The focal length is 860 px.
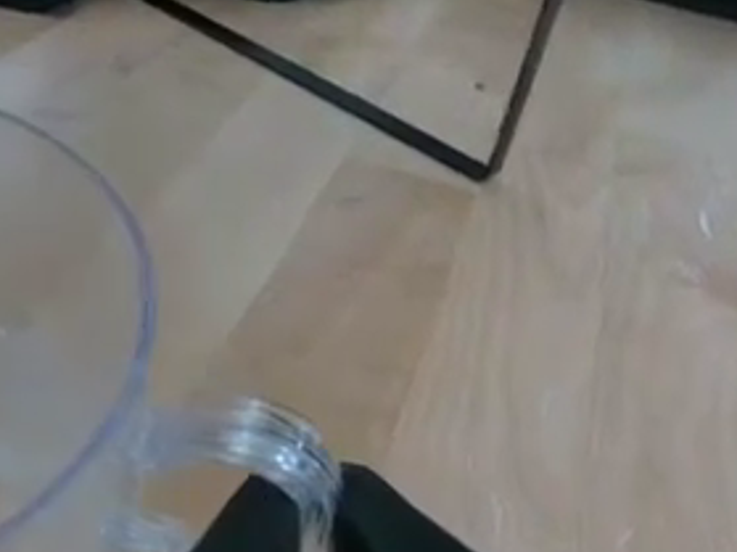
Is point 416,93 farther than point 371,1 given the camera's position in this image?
No

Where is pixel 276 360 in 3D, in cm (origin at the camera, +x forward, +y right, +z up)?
(22.4, -2.5, -2.2)

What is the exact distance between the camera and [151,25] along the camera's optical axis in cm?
39.1

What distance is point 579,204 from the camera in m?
0.331

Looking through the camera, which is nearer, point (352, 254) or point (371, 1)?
point (352, 254)

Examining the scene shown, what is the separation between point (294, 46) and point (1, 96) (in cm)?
14.1

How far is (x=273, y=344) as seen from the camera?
0.750 feet

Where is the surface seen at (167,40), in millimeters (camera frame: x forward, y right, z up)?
(380, -90, 103)

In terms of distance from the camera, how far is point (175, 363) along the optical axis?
0.703 feet

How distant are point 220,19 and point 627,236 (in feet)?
0.697

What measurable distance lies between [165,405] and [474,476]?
0.075 metres

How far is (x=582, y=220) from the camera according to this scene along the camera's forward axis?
0.322 m

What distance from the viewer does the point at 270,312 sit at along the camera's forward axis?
0.239 m

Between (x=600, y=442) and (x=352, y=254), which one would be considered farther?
(x=352, y=254)

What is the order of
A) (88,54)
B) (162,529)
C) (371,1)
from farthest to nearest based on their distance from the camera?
1. (371,1)
2. (88,54)
3. (162,529)

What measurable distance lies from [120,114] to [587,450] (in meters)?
0.204

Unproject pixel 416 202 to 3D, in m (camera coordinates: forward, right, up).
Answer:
(0.308, 0.015, 0.025)

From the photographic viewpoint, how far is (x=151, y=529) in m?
0.170

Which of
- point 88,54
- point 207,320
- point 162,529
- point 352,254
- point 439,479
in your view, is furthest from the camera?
point 88,54

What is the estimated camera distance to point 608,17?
52.9 centimetres

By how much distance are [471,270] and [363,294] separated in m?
0.041

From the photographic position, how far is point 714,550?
204 mm

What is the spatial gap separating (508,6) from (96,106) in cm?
27.2
